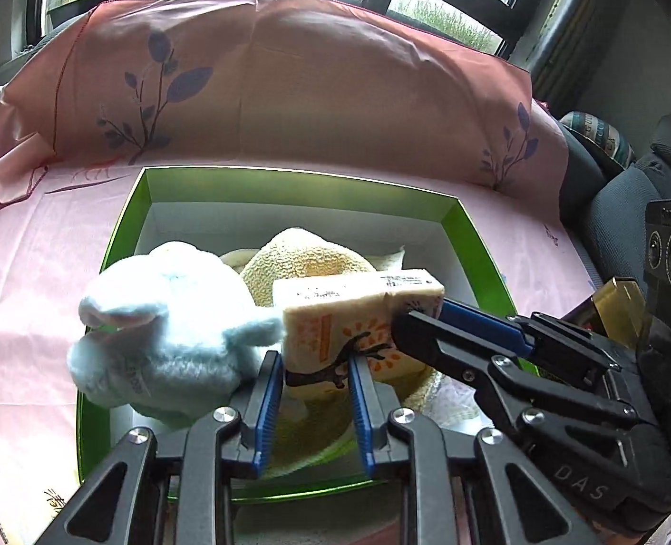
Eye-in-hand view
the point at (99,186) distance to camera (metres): 0.228
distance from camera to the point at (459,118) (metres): 0.404
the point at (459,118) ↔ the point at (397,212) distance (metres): 0.292
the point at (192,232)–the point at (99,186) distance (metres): 0.145
